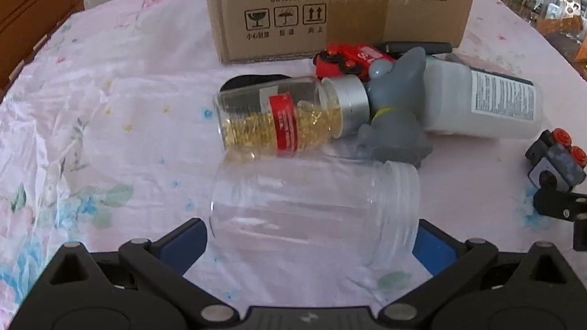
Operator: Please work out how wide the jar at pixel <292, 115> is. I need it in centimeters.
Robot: 4 cm
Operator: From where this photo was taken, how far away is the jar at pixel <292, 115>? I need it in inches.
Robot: 7 in
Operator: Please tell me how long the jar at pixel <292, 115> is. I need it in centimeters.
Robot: 9 cm
